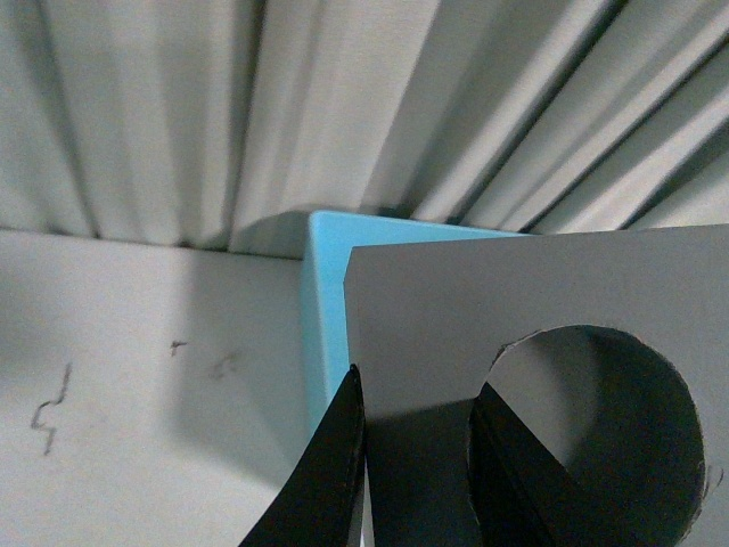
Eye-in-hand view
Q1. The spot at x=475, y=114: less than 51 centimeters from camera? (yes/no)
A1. yes

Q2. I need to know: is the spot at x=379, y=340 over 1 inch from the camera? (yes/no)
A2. yes

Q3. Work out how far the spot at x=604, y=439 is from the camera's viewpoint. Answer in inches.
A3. It's about 4.2 inches away.

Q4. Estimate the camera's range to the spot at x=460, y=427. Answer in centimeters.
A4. Roughly 8.7 centimeters.

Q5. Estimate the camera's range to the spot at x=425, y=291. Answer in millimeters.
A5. 93 millimeters.

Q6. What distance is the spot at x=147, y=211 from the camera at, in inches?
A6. The spot at x=147, y=211 sits about 16.0 inches away.

